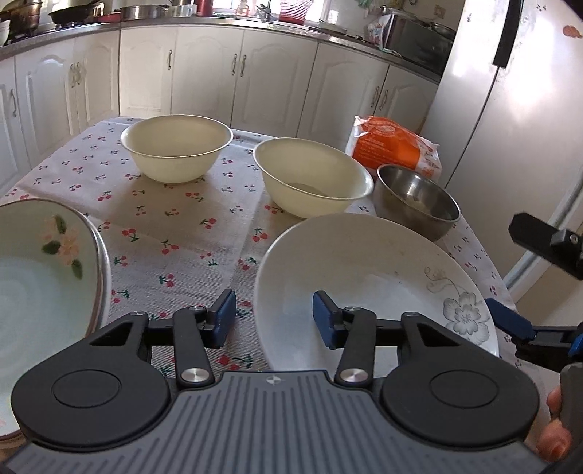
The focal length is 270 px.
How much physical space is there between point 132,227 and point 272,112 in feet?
4.56

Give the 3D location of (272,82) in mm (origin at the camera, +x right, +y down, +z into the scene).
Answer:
(-61, -789, 1283)

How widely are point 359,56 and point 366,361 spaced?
4.795 ft

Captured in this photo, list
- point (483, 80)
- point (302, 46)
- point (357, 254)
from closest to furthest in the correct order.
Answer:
point (357, 254), point (483, 80), point (302, 46)

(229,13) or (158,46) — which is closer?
(158,46)

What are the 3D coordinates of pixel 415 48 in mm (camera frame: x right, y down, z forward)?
(774, -1057, 1156)

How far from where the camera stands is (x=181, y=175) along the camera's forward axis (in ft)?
0.69

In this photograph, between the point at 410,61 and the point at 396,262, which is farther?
the point at 410,61

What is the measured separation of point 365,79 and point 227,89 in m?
0.75

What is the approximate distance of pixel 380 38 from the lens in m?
1.18

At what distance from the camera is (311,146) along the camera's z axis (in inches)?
10.04

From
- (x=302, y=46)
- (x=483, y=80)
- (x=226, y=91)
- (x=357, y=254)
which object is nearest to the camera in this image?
(x=357, y=254)

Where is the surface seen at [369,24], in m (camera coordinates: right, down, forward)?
(0.569, -1.362, 1.327)

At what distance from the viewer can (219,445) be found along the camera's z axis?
36 millimetres

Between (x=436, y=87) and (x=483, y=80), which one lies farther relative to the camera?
(x=436, y=87)

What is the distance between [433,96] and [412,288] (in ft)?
4.82

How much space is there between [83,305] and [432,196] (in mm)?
317

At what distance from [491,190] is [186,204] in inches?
29.24

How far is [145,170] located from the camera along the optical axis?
202 mm

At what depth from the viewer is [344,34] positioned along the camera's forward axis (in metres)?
1.32

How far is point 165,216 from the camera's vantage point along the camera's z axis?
18.6 centimetres

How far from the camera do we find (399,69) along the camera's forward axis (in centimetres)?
113.2

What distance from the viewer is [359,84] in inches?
48.50
